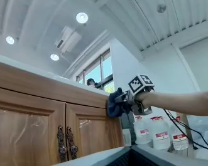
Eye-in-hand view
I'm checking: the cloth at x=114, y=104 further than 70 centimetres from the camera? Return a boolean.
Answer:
false
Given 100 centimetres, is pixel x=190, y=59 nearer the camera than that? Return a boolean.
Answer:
false
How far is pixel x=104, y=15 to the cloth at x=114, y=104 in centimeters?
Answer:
The cloth at x=114, y=104 lies at a distance from pixel x=104, y=15 of about 206 centimetres.
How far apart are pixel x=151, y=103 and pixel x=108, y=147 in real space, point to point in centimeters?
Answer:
A straight line from pixel x=151, y=103 to pixel x=108, y=147 would be 26 centimetres long.
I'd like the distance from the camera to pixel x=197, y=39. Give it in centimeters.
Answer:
In this image, the depth of pixel x=197, y=39 is roughly 186 centimetres.
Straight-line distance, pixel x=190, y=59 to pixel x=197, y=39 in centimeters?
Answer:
The Euclidean distance from pixel x=190, y=59 to pixel x=197, y=39 measures 69 centimetres.
